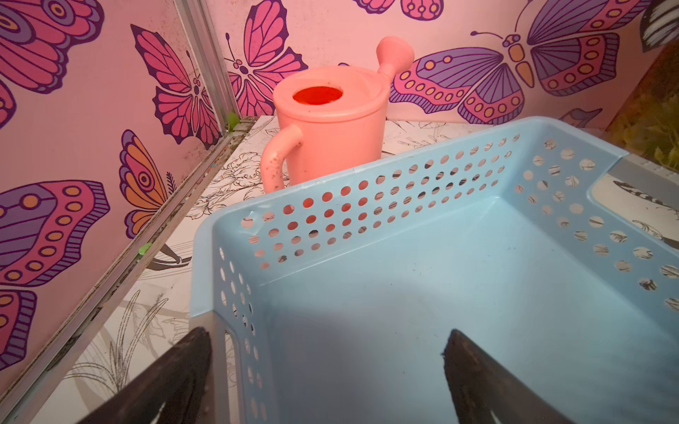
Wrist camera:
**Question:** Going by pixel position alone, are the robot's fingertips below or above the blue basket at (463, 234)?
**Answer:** In the frame, the robot's fingertips are below the blue basket at (463, 234).

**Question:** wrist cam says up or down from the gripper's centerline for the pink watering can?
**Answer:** Go up.

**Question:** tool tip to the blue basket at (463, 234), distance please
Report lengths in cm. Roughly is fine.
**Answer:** About 19 centimetres.

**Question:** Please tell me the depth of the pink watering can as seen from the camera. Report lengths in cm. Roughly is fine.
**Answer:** Looks like 18 centimetres.

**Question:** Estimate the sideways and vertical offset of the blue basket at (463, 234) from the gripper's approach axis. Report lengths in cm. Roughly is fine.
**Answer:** It's 13 centimetres to the right and 4 centimetres down.

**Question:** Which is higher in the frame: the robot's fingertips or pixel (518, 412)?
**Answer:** The robot's fingertips are higher in the frame.

